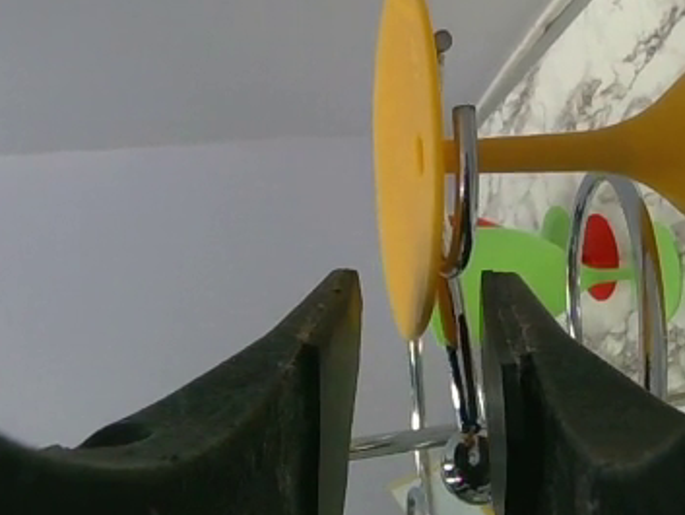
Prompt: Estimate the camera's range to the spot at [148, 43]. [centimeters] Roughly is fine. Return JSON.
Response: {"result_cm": 75}

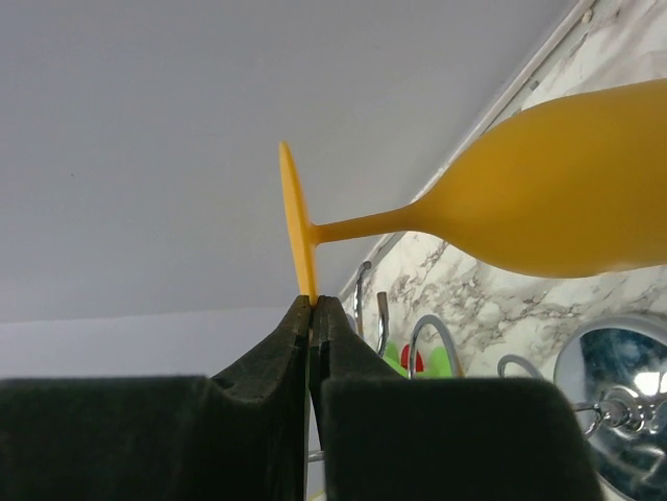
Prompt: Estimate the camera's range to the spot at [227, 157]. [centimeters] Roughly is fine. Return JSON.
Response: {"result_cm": 53}

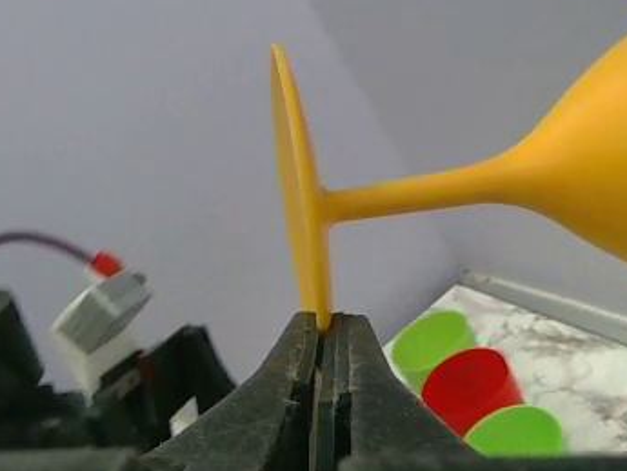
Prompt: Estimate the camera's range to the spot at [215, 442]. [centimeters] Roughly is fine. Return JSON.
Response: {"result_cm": 8}

